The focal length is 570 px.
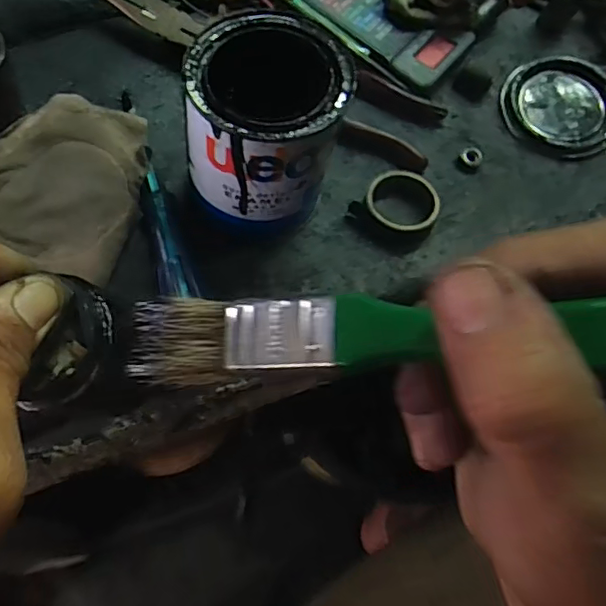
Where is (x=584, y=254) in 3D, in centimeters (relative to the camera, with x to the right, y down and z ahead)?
(6.3, -1.2, 14.1)

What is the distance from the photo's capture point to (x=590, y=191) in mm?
395

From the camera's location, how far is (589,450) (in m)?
0.131

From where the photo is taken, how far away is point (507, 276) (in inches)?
5.23

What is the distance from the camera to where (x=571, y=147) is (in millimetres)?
399

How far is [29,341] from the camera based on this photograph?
0.164 metres

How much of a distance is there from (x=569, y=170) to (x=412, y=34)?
0.455 feet

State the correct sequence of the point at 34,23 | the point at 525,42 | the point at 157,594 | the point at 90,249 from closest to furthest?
the point at 90,249
the point at 34,23
the point at 525,42
the point at 157,594

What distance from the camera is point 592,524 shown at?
0.137 meters

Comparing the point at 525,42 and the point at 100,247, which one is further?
the point at 525,42

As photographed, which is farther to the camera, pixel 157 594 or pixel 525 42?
pixel 157 594

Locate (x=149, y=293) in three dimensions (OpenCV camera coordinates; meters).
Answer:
(-0.091, -0.006, 0.329)

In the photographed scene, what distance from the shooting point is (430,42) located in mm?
400

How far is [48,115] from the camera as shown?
34.1 centimetres

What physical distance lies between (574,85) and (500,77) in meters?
0.048

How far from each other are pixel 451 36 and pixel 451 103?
5.0cm

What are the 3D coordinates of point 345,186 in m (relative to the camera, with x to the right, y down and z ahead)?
(0.026, -0.077, 0.374)

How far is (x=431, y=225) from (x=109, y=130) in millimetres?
203

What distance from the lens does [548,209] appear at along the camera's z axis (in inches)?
15.08

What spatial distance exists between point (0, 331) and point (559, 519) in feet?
0.475

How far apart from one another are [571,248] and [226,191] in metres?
0.195

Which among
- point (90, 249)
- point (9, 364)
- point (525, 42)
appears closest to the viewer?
point (9, 364)

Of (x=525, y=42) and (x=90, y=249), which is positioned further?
(x=525, y=42)
